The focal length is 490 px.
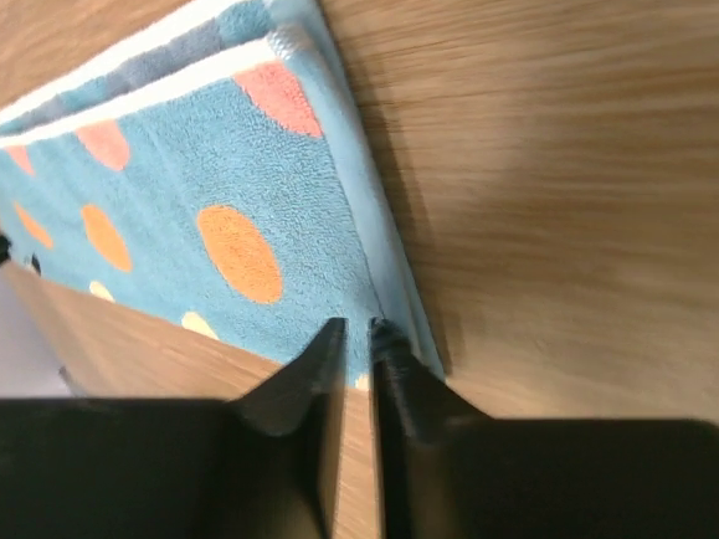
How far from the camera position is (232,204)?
17.7cm

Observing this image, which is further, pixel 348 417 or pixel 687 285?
pixel 348 417

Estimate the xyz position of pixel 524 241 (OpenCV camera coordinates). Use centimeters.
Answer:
(3.9, -0.7, 11.4)

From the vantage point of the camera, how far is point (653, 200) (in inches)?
3.60

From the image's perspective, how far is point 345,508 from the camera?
0.285m

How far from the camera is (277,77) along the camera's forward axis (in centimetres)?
12.8

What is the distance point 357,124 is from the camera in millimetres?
124

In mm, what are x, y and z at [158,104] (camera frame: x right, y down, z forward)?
(-72, -59, 174)

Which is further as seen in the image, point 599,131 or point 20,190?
point 20,190

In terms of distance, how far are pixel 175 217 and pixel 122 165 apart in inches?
1.43

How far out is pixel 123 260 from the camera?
28.5 centimetres

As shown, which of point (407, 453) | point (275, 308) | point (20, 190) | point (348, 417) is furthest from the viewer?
point (20, 190)

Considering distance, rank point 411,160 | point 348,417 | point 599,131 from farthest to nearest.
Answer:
point 348,417 > point 411,160 > point 599,131

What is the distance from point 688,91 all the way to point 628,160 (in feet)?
0.049

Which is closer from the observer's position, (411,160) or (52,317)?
(411,160)

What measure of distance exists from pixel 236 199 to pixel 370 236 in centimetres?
6.0

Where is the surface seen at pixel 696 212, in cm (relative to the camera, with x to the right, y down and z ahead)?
(6.2, -1.0, 8.8)

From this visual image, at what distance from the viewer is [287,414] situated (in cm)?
7.6

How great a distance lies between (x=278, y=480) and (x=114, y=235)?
0.856 feet

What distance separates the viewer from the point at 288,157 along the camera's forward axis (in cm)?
14.4

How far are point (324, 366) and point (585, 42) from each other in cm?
7.8

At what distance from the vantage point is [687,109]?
0.081m

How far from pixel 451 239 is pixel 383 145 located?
0.099 feet
